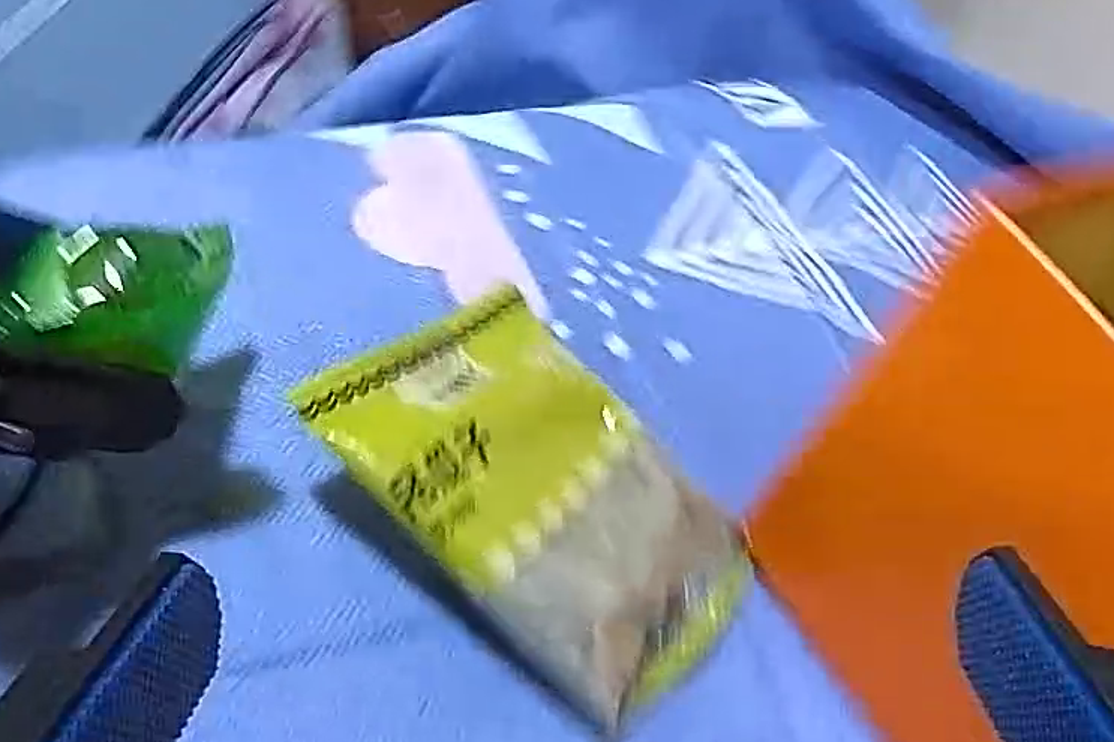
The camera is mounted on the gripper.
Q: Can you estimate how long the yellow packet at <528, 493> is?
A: roughly 100 mm
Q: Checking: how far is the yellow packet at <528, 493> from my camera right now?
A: roughly 196 mm
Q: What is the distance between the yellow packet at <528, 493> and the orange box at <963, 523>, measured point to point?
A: roughly 91 mm
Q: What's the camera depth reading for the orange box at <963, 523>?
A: roughly 173 mm
